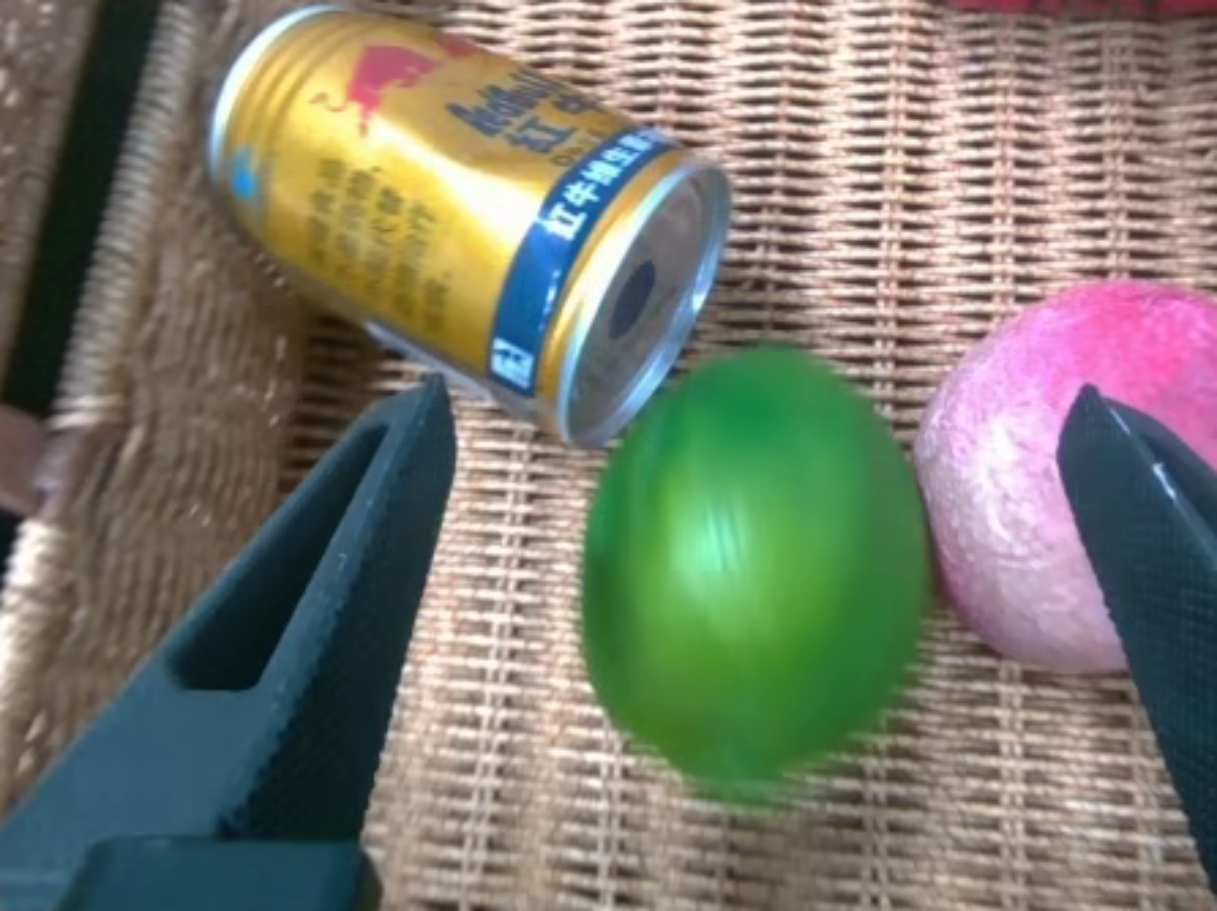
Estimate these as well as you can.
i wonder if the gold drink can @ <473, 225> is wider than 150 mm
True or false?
False
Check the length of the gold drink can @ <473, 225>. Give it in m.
Approx. 0.109 m
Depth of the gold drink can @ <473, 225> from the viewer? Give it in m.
Approx. 0.161 m
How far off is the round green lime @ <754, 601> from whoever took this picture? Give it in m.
Approx. 0.136 m
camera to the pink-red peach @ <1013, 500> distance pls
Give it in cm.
Approx. 14.4 cm
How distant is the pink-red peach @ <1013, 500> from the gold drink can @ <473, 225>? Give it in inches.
Approx. 4.2 in
